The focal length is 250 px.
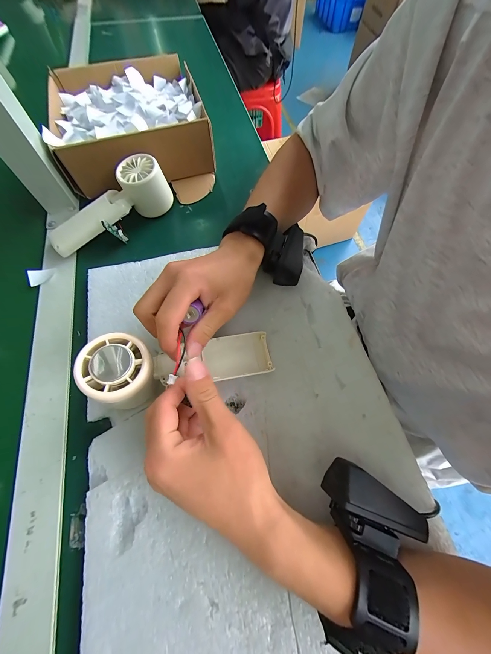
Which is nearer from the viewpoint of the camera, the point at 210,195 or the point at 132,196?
the point at 132,196

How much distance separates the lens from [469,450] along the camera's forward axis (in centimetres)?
22.5

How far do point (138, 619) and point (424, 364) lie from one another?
306 millimetres

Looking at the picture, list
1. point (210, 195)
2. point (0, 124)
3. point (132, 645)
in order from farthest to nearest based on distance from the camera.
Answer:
point (210, 195) → point (0, 124) → point (132, 645)

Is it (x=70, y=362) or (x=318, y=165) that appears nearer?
(x=70, y=362)

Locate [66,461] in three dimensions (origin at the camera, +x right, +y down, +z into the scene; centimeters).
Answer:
(-16.4, 12.3, 22.8)

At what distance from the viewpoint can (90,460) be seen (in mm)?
218

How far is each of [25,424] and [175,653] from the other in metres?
0.218

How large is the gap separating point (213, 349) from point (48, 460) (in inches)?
6.99

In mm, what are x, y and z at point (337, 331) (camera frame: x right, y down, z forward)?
(100, 5, 270)

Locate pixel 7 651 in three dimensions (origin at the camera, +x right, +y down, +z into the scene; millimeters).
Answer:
(-166, 227, 174)

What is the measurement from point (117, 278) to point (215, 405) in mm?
212

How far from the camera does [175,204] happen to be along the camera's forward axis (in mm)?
356

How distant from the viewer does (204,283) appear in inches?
8.00

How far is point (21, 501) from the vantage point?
21.1cm

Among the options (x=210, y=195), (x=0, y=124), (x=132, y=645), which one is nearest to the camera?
(x=132, y=645)

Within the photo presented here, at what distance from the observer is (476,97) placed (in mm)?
165

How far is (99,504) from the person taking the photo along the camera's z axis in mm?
203

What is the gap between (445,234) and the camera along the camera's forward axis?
0.637 ft

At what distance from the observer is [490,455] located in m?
0.207

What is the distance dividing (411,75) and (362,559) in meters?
0.343

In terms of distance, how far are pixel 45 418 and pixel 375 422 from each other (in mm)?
313

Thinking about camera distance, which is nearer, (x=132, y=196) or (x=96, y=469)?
(x=96, y=469)
